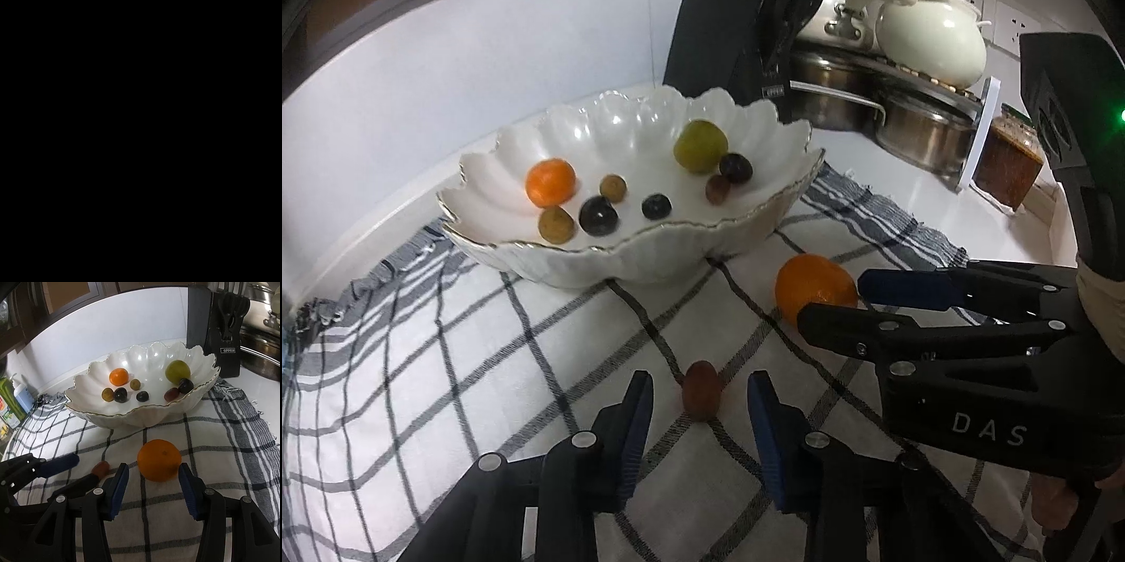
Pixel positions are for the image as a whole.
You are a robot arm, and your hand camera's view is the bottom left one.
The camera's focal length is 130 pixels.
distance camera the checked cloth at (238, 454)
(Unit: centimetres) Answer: Its depth is about 12.8 centimetres.
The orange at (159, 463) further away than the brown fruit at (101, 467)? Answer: no
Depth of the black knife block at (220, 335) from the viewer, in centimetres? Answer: Approximately 18.9 centimetres.
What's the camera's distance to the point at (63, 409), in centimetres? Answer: Maybe 32.3 centimetres.
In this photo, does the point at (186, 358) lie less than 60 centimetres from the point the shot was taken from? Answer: yes
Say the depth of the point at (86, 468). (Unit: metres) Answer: The camera is 0.175 metres from the point at (86, 468).
